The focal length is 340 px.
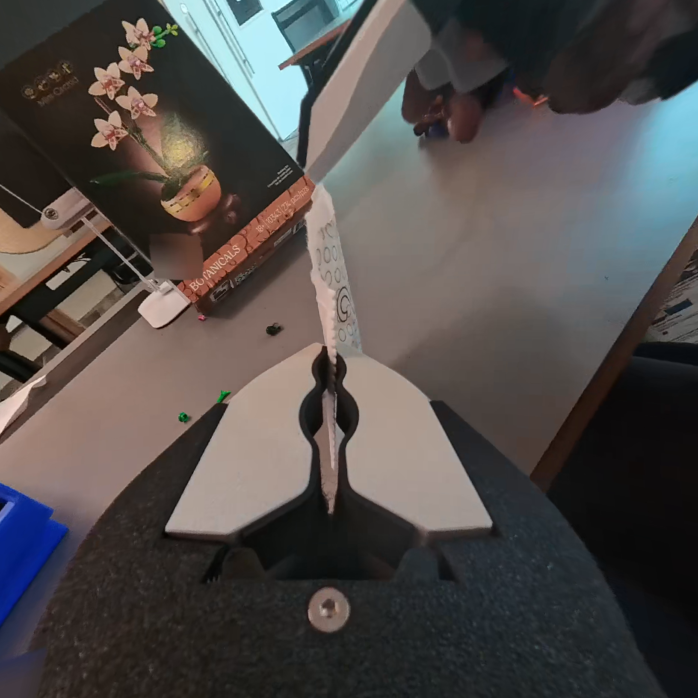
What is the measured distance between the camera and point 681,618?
0.571 ft

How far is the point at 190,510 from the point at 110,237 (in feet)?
6.249

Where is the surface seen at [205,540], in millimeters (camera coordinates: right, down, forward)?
(-27, 35, 60)

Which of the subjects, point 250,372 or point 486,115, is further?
point 486,115

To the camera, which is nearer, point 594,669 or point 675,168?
point 594,669

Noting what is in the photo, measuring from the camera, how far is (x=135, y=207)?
33.9 cm

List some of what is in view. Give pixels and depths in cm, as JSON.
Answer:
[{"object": "white paper bag", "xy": [330, 267], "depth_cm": 12.0}]

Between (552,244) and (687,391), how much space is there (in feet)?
0.475

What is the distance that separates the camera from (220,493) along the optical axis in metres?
0.068

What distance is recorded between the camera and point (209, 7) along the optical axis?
404.4 centimetres

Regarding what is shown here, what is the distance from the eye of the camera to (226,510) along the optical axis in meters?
0.065

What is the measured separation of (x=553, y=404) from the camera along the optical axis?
15.7 centimetres

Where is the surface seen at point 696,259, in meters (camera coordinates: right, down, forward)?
(0.582, -0.147, 0.633)

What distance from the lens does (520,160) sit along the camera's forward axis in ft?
1.022

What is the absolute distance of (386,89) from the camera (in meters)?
0.112

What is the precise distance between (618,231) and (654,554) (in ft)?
0.601

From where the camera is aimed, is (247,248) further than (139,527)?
Yes

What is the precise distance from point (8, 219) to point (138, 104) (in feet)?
0.632
